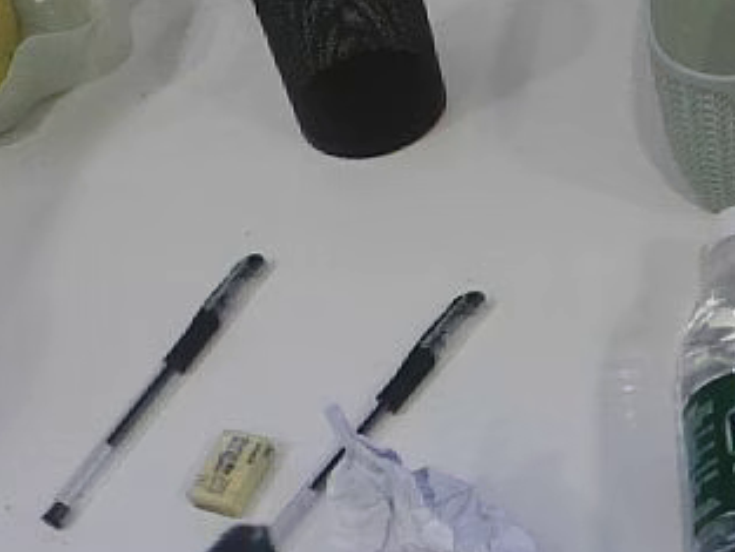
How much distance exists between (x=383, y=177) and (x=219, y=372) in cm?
13.3

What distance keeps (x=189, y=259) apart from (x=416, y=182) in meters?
0.117

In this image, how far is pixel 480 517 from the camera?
408 mm

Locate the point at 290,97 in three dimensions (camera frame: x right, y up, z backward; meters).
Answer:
(-0.038, 0.090, -0.597)

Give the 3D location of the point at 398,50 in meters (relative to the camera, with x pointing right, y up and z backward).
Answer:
(0.015, 0.108, -0.557)

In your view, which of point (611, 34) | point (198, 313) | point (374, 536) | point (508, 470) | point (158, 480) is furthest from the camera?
point (611, 34)

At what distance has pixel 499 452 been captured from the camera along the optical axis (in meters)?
0.457

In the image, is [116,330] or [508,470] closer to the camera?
[508,470]

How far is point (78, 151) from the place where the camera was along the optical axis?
2.151 ft

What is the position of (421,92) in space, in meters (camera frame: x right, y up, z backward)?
(0.027, 0.092, -0.582)

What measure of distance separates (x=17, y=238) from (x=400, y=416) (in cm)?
24.8

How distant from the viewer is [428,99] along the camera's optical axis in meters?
0.590

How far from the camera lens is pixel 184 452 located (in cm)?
49.7

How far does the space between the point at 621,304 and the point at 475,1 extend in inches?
9.76

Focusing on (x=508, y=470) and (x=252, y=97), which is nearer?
(x=508, y=470)

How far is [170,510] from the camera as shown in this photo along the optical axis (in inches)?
18.86

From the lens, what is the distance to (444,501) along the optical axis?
406mm

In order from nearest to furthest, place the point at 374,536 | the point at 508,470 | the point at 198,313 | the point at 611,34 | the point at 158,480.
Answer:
the point at 374,536, the point at 508,470, the point at 158,480, the point at 198,313, the point at 611,34

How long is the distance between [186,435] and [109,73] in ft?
0.917

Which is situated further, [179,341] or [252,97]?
[252,97]

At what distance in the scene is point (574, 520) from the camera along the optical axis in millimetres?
428

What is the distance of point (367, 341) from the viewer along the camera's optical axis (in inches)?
20.16

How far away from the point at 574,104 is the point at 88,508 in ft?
0.989
